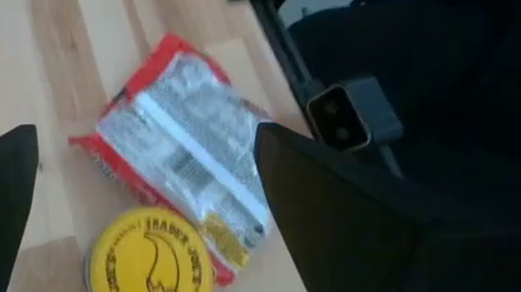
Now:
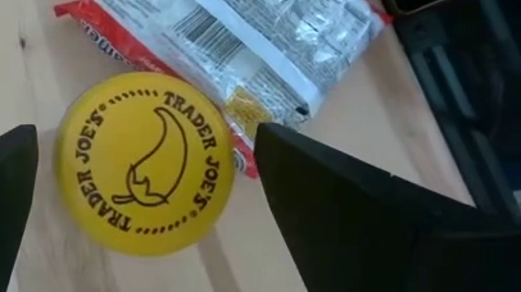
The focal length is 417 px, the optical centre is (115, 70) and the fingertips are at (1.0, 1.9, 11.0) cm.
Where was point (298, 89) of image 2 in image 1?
[255, 213]
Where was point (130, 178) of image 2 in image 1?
[149, 286]
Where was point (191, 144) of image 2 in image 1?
[181, 256]
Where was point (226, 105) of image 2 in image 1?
[200, 224]
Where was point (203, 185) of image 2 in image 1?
[192, 287]
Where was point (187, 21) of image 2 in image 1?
[172, 157]
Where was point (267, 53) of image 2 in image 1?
[231, 184]
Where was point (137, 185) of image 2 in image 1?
[155, 289]
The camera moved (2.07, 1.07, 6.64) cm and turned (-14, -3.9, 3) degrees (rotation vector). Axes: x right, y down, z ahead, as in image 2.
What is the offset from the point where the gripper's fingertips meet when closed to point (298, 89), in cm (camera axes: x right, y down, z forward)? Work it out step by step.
Same point in image 1: (255, 213)
Lens distortion: small, but the parallax is too slight for a reliable depth
Estimated depth ~ 18.8 cm
Right of the camera = (x - centre x) * depth / focal length = (298 - 115) * 18.8 / 417 = 8.3 cm
Down from the camera = (y - centre y) * depth / focal length = (89 - 70) * 18.8 / 417 = 0.9 cm
Offset = (right, down, depth) - fingertips = (8.3, 0.9, 18.8) - (1.0, 1.9, 11.0) = (7.3, -1.0, 7.8) cm
Between the fingers? no
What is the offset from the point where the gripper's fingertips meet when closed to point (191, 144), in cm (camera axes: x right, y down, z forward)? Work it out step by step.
Same point in image 1: (181, 256)
Lens distortion: small
With the camera's turn undone = (181, 256) rotated by (14, 3.9, -3) degrees = (211, 141)
Shift in x = 211 - 191 = 20 px
Pixels from centre = 211 - 115 = 96 px
Depth = (focal length * move right - pixels from centre * move ahead) / shift = (417 * 2.07 - 96 * 6.64) / 20 = (863.19 - 637.44) / 20 = 225.75 / 20 = 11.3 cm
Right of the camera = (x - centre x) * depth / focal length = (191 - 115) * 11.3 / 417 = 2.1 cm
Down from the camera = (y - centre y) * depth / focal length = (144 - 70) * 11.3 / 417 = 2.0 cm
Offset = (right, down, depth) - fingertips = (2.1, 2.0, 11.3) - (1.0, 1.9, 11.0) = (1.1, 0.1, 0.3) cm
Between the fingers? yes
